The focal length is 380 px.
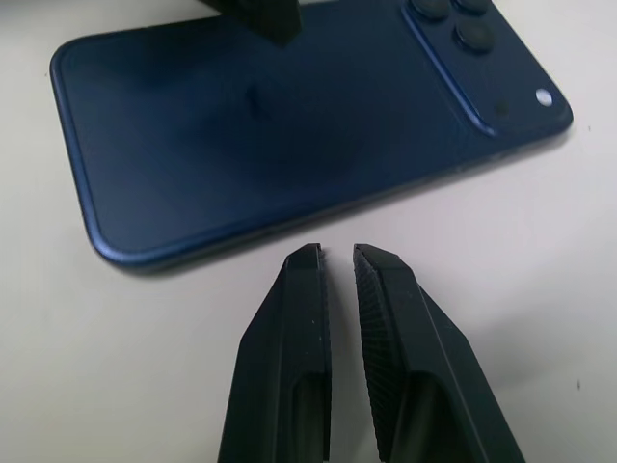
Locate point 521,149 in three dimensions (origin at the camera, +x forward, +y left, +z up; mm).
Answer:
(126, -73, 28)

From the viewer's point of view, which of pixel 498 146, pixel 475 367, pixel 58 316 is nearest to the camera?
pixel 475 367

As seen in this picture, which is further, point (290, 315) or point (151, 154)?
point (151, 154)

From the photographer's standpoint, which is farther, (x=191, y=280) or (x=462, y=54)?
(x=462, y=54)

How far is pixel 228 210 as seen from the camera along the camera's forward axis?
97 mm

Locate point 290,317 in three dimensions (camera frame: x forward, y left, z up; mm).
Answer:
(66, 2, -15)

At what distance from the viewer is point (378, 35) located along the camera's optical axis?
0.132 metres

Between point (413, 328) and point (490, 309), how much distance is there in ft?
0.181

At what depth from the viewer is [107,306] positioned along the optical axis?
90 millimetres

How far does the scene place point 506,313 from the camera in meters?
0.107

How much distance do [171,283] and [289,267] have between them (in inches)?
1.34

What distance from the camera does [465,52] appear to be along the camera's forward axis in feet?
0.440

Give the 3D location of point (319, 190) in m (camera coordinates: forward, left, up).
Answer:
(0.104, -0.004, 0.011)

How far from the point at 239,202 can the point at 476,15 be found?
0.390ft

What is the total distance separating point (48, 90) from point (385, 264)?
105 mm

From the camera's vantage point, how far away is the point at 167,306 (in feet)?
0.302

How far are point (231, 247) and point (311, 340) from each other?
44mm

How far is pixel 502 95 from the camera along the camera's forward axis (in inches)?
5.08

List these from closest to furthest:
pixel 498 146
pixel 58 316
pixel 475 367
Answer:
pixel 475 367 < pixel 58 316 < pixel 498 146

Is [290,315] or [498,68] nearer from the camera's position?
[290,315]

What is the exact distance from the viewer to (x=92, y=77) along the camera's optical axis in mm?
105

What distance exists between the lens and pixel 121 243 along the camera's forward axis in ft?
0.294
